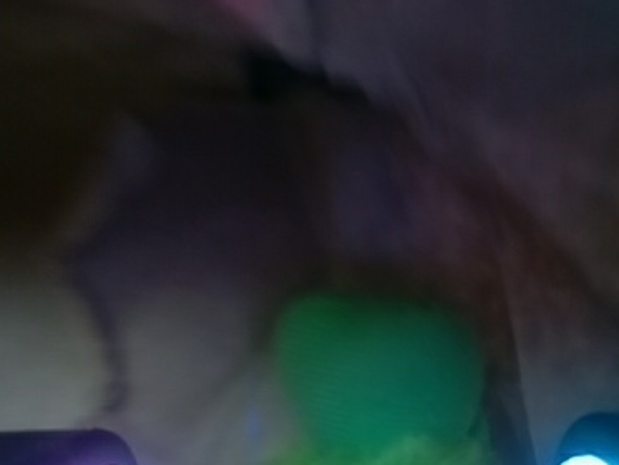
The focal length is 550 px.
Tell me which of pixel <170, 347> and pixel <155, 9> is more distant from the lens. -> pixel <155, 9>
